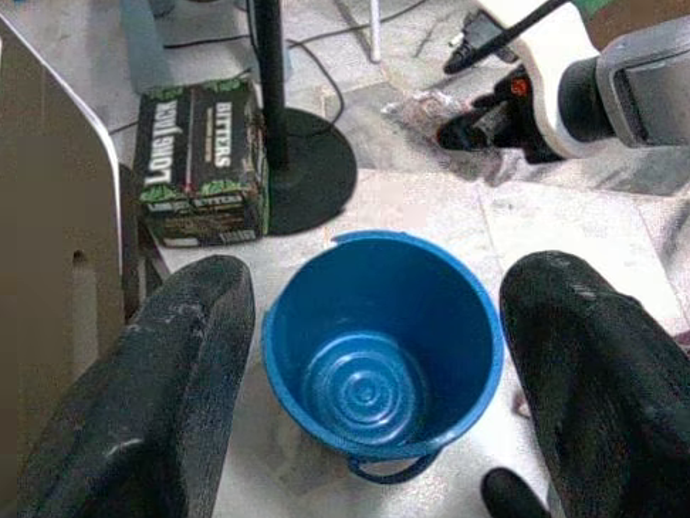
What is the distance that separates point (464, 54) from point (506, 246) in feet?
2.356

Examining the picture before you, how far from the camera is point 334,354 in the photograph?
88.0 cm

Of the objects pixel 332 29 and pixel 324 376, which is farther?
pixel 332 29

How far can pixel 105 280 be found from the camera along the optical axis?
1.086 feet

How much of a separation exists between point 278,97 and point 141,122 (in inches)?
8.84

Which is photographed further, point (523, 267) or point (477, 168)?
point (477, 168)

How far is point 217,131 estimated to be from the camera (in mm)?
894

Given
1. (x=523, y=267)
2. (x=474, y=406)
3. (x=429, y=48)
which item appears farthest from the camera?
(x=429, y=48)

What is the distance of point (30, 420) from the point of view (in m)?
0.238

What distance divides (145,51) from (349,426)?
2.515 ft

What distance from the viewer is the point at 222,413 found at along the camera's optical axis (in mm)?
82

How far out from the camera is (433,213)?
1025mm

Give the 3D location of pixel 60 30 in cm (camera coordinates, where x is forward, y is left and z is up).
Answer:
(118.9, 59.9, 48.1)

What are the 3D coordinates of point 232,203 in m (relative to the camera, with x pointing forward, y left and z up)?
(0.862, 0.170, 0.083)

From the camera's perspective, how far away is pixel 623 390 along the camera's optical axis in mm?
65

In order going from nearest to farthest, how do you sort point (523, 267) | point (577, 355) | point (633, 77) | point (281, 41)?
point (577, 355) < point (523, 267) < point (633, 77) < point (281, 41)

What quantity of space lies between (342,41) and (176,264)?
2.033ft

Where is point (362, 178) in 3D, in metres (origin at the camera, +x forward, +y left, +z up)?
(1.052, -0.032, 0.148)

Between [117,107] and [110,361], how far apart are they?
1150mm

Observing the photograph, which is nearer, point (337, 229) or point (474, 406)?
point (474, 406)

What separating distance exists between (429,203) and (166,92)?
0.486 metres

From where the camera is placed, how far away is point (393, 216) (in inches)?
40.03

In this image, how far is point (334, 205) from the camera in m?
1.007
